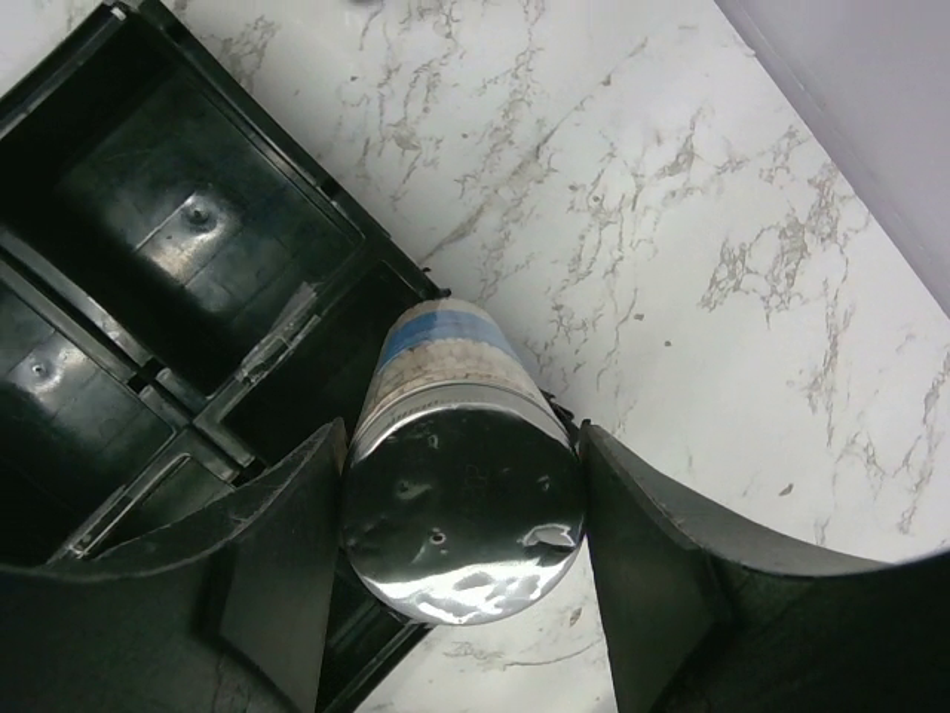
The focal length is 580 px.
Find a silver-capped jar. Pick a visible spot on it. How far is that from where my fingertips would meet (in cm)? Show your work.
Where the fingertips would meet: at (464, 439), depth ≈ 14.9 cm
Silver-capped jar: at (463, 483), depth ≈ 12.6 cm
Forward = object depth − fingertip depth = 12.6 − 14.9 = -2.3 cm
Right of the fingertips ≈ 0.0 cm
Down from the fingertips ≈ 0.6 cm
Distance = √(forward² + right² + down²) = √((-2.3)² + 0.0² + 0.6²) = 2.4 cm
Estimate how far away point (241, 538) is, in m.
0.079
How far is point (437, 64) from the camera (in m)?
0.341
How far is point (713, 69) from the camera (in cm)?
37.3
